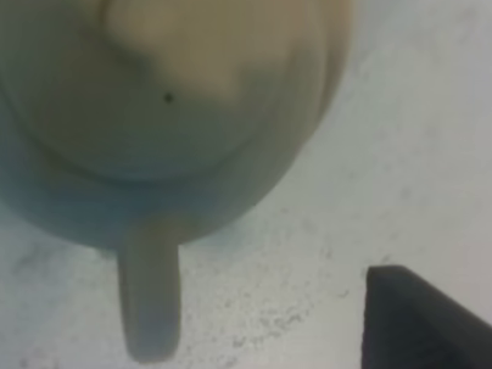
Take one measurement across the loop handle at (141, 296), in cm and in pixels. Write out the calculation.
True span ≈ 1.7 cm
Edges: (119, 298), (180, 294)
Apparent span = √((180 − 119)² + (298 − 294)²) = 61 px
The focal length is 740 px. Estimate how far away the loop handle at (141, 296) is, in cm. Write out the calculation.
Depth = focal length × true span / apparent span = 740 × 1.7 / 61 = 20.6 cm
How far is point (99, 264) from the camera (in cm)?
20.5
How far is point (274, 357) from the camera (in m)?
0.208
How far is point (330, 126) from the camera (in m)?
0.206
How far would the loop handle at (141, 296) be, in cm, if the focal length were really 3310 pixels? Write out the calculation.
Depth = focal length × true span / apparent span = 3310 × 1.7 / 61 = 92.2 cm
